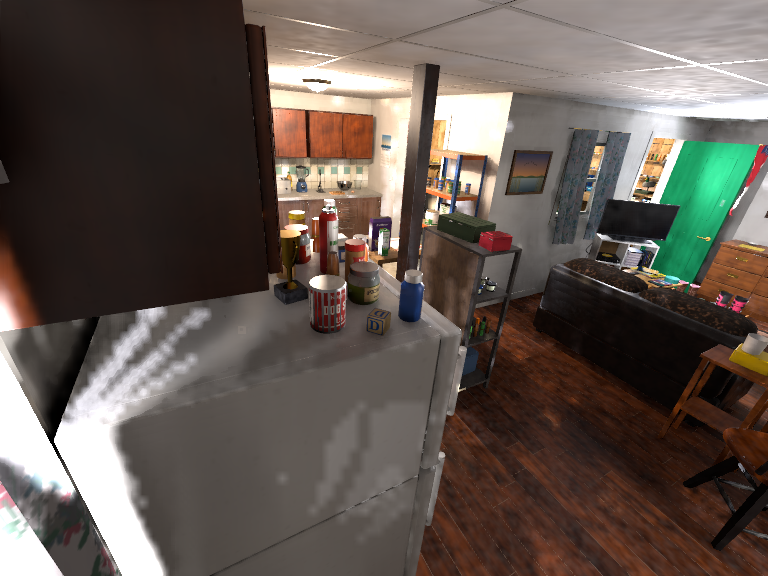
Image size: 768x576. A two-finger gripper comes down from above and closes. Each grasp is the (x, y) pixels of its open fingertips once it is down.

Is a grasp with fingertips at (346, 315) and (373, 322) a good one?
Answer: No

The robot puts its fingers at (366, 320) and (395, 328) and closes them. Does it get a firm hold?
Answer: Yes

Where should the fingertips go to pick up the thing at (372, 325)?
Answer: [[365, 322], [392, 330]]

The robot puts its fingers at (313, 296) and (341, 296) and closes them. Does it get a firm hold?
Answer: No

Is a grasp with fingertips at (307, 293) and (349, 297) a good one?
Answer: Yes

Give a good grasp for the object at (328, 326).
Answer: [[305, 296], [349, 296]]

